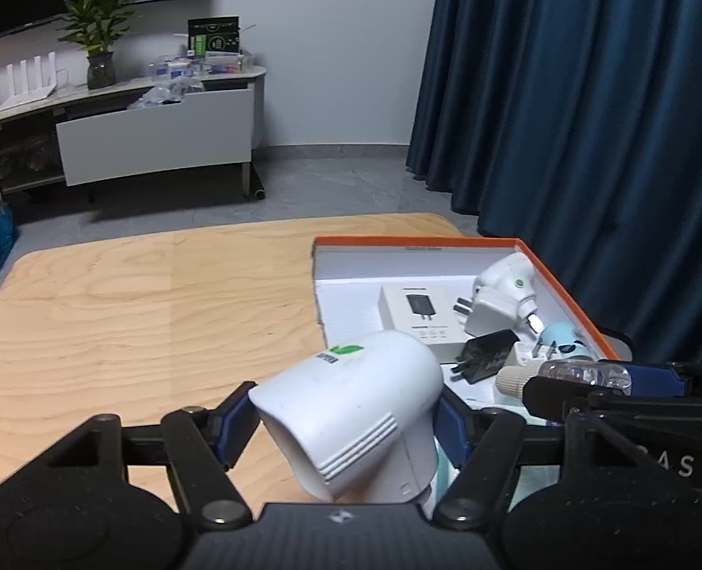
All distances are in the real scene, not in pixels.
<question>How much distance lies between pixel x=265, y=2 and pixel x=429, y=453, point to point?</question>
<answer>approx. 1639 millimetres</answer>
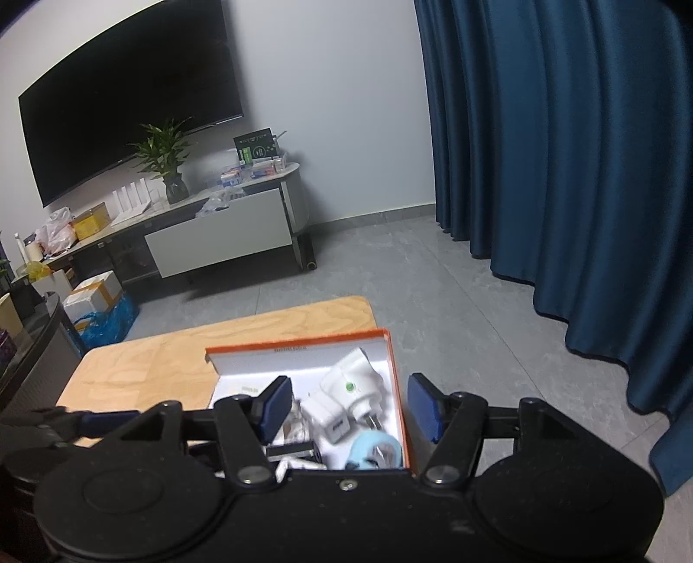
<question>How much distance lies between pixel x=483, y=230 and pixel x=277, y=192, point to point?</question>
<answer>approx. 829 millimetres</answer>
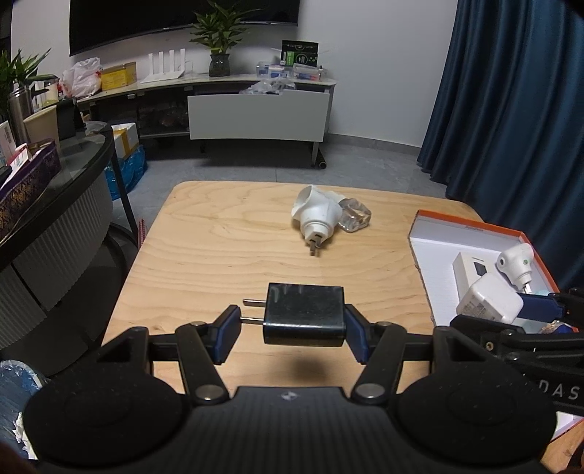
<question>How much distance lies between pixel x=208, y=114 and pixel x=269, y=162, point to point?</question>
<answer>approx. 434 millimetres</answer>
